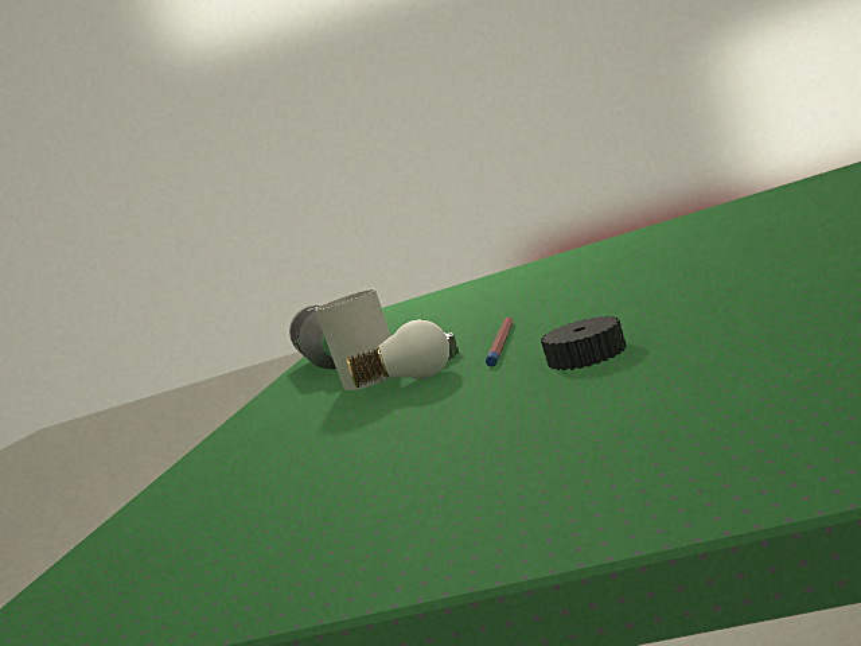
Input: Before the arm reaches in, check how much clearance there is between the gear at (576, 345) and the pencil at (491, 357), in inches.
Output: 1.7 inches.
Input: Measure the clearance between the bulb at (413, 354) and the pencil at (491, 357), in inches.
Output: 1.2 inches.
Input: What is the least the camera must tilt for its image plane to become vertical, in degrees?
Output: 9 deg.
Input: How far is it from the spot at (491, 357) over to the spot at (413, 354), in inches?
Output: 2.2 inches.
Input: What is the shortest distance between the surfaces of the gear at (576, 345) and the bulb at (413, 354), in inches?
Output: 3.2 inches.
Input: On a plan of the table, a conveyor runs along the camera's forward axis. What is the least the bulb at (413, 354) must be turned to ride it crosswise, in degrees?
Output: 6 deg.
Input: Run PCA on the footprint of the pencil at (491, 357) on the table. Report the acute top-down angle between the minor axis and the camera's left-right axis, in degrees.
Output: 16 deg.
